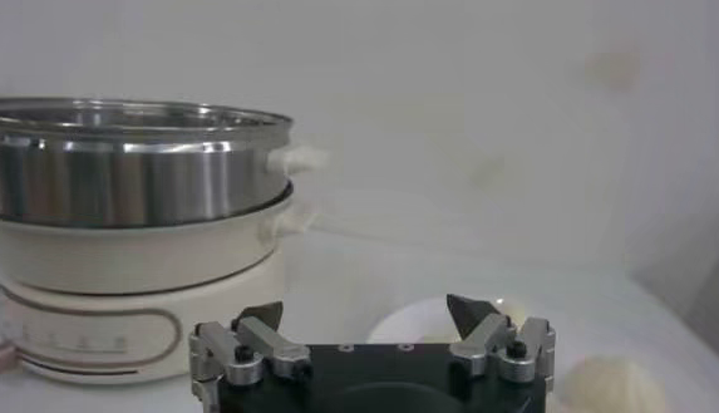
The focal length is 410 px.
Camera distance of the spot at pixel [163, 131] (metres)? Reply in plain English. Close to 0.292 m.
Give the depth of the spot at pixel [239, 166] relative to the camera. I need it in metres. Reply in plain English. It's roughly 0.347 m from the lens.
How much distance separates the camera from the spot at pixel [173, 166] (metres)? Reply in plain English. 0.301 m or so.
